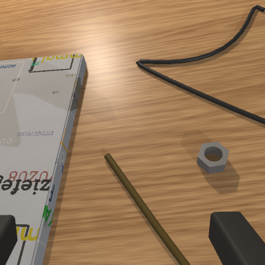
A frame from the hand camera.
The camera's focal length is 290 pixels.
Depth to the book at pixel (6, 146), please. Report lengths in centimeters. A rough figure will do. Depth: 19 cm.
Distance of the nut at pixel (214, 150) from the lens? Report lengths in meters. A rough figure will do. The camera is 0.18 m from the nut at pixel (214, 150).
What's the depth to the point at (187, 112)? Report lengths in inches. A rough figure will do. The camera is 8 in from the point at (187, 112).
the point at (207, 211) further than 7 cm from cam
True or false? true
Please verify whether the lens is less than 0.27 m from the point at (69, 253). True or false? true
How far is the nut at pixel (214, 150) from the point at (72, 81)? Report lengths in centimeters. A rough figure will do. About 12 cm, straight-line.
